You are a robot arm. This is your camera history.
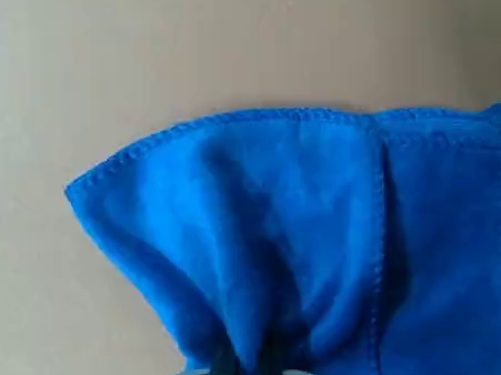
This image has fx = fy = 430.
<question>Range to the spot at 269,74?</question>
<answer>Close to 0.170 meters.</answer>
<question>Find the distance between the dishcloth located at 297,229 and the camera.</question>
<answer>0.153 meters or so.</answer>
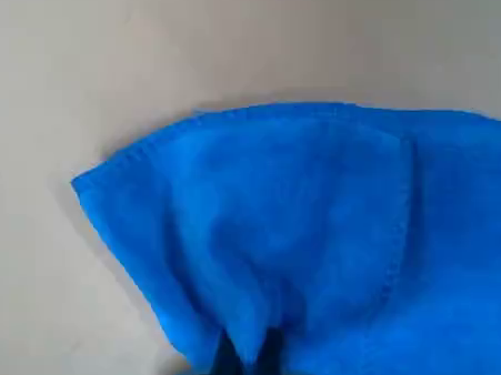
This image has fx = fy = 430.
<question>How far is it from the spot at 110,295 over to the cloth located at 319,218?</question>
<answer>That's roughly 0.086 meters.</answer>
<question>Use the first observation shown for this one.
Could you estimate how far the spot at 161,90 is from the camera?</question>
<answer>About 0.170 meters from the camera.</answer>
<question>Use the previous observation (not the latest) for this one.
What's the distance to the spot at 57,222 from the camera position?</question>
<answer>Around 0.163 meters.</answer>
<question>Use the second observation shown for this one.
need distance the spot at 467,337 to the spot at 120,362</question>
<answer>The distance is about 0.135 meters.</answer>
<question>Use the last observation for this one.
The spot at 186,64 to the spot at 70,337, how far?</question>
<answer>0.114 meters or so.</answer>
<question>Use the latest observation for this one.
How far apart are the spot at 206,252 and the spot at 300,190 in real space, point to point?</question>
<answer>Around 0.040 meters.</answer>
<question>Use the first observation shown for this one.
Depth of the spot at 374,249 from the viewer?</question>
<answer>Roughly 0.148 meters from the viewpoint.</answer>
